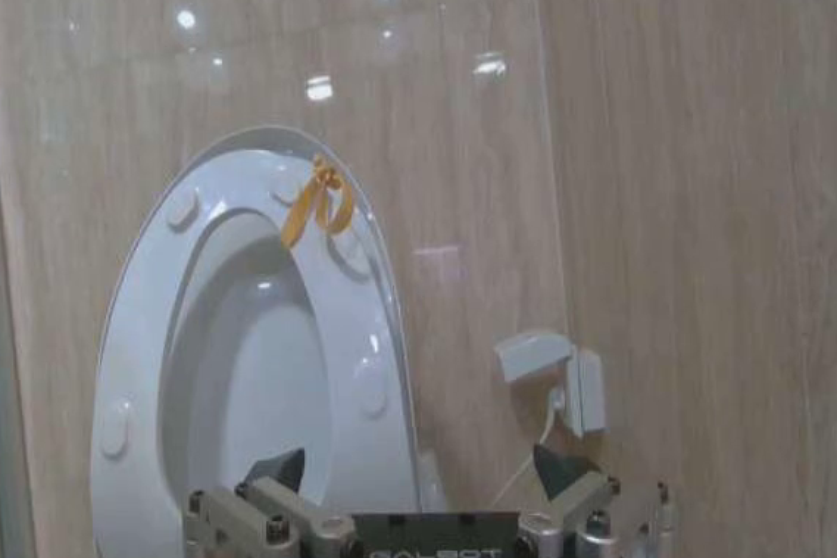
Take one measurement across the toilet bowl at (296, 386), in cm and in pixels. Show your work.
Real span ≈ 36.9 cm
Edges: (95, 409), (406, 374)
Span in the image = √((406 − 95)² + (409 − 374)²) = 313 px
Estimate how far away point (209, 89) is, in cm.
91.2
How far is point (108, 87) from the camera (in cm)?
91.3
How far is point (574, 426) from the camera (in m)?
0.801
